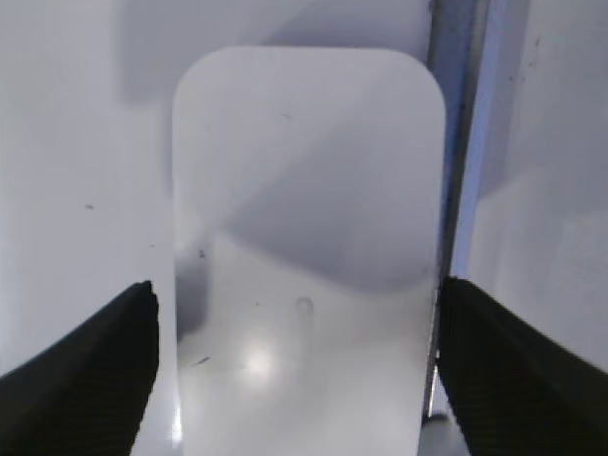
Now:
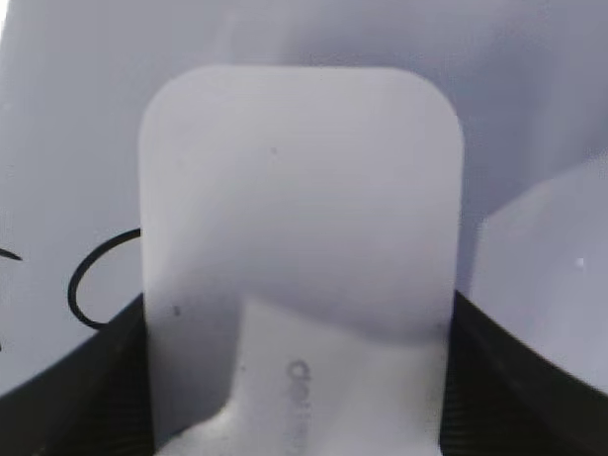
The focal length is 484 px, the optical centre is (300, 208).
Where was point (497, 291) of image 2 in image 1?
out of view
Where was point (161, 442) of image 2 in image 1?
moved
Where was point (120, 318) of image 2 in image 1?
on the gripper
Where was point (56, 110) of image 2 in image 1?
out of view
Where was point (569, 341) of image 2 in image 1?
out of view
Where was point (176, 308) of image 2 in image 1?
moved
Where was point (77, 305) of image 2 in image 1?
out of view
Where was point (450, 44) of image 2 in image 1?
out of view
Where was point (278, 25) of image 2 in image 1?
out of view
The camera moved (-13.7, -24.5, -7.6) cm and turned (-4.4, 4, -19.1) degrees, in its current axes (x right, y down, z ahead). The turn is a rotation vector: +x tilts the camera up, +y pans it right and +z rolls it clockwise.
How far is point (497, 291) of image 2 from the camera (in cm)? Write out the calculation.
In image 1: out of view, so can't triangulate
Depth ~ 15.9 cm
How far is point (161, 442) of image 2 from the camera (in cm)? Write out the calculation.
In image 1: it moved, so can't triangulate
Depth ~ 10.1 cm
